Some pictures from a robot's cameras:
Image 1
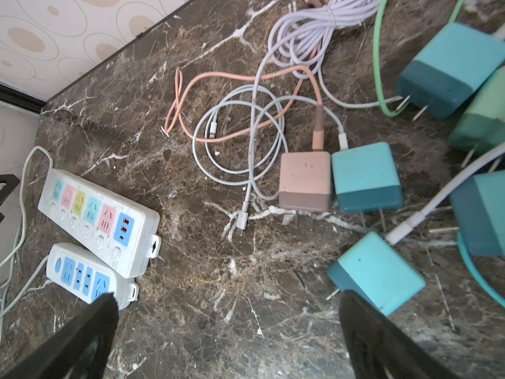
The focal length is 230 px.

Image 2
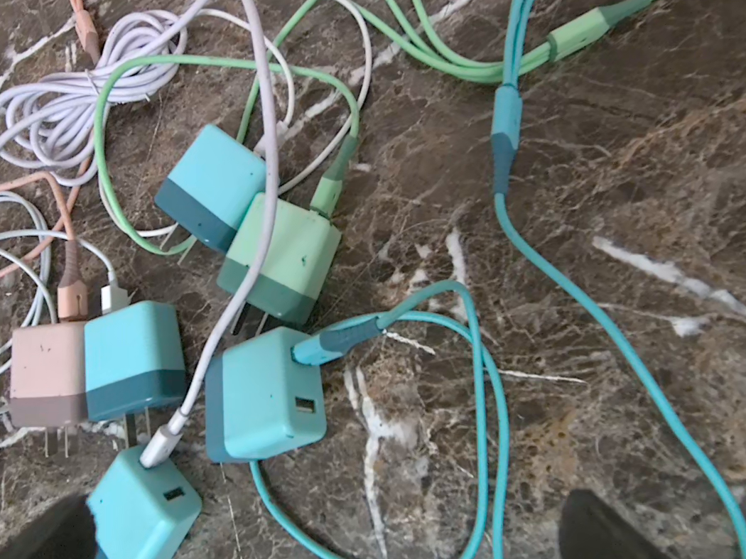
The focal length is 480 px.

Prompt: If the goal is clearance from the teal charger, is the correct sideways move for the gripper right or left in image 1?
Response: Left

